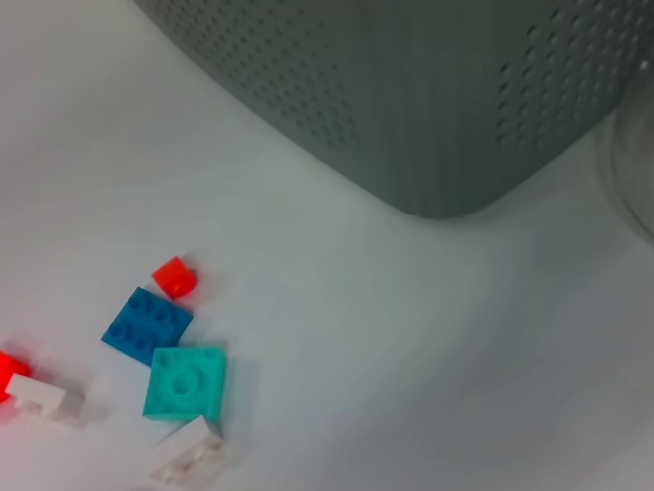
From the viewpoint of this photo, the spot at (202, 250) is 351 millimeters away.
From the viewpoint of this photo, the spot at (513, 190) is 324 millimeters away.
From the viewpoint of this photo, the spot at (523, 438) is 273 millimeters away.
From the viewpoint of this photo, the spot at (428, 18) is 201 millimeters away.
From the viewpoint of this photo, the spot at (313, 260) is 333 millimeters away.
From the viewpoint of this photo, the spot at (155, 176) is 381 millimeters away.
